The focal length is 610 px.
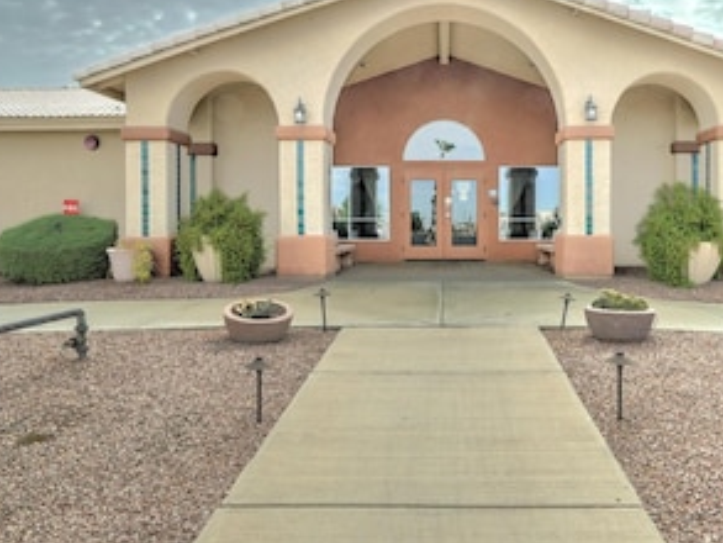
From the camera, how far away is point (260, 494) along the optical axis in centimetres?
398

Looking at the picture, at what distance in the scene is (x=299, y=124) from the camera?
1252cm

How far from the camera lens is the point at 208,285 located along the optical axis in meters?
12.4

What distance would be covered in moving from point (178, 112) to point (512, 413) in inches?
430

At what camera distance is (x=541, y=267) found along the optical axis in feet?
45.7

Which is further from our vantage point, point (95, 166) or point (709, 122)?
point (95, 166)

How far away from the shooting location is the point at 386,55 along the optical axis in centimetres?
1434

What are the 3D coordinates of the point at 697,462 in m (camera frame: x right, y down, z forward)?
(2.34, 1.31, 4.08)

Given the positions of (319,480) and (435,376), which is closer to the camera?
(319,480)

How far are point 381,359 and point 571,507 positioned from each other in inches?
125

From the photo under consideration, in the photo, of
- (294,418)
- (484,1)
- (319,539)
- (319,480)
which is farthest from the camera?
(484,1)

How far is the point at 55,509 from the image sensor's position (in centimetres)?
408

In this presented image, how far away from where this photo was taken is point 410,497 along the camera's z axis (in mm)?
3852

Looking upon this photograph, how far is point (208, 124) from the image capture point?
1469 cm

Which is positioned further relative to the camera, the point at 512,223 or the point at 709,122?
the point at 512,223

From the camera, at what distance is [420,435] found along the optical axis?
4.69 m

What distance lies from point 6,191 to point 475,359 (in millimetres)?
14674

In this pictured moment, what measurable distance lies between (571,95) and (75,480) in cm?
1079

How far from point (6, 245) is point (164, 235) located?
2.89 metres

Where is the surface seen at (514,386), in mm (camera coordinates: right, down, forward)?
(1453, 1035, 5611)

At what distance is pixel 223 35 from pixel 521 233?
8.61 meters

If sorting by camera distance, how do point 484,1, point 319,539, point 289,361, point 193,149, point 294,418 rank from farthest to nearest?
point 193,149 → point 484,1 → point 289,361 → point 294,418 → point 319,539

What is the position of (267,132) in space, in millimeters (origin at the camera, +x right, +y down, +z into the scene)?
(-2138, -3420, 14722)
